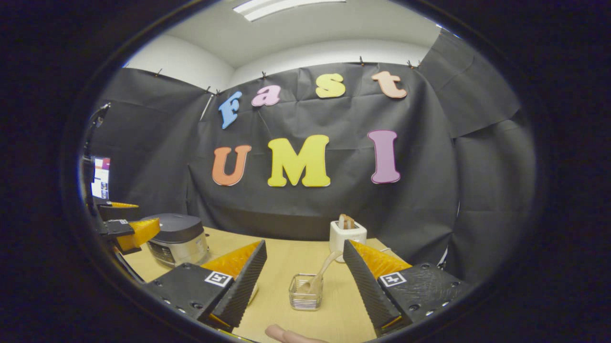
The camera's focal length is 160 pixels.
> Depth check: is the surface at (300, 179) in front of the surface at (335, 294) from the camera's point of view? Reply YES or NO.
NO
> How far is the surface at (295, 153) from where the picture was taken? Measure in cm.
roughly 83.2 cm
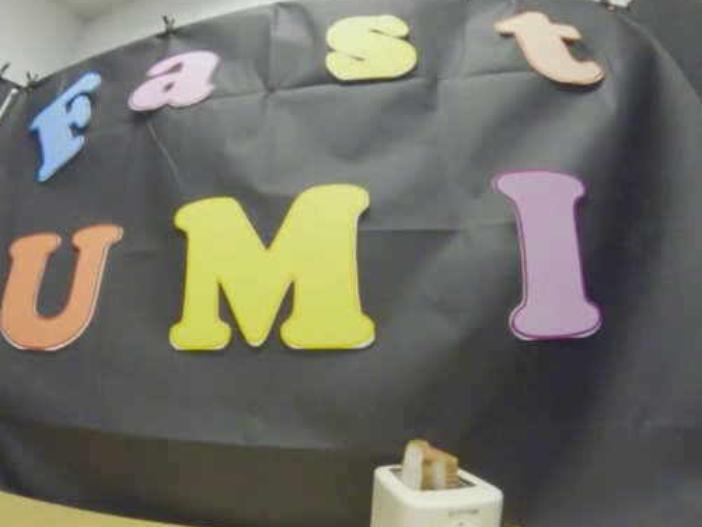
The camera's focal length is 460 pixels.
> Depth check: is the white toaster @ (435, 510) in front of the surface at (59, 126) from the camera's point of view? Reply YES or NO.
YES
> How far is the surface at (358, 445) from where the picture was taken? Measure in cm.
roughly 63.0 cm
